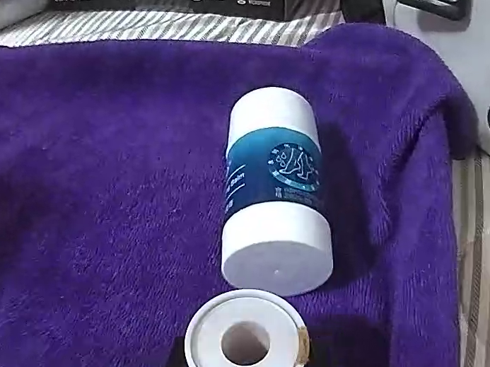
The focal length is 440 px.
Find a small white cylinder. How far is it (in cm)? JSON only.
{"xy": [275, 232], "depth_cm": 12.6}
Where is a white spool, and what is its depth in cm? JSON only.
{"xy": [247, 341], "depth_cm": 10.8}
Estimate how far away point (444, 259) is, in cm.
12.3
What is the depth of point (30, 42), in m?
0.291
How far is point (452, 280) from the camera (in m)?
0.119
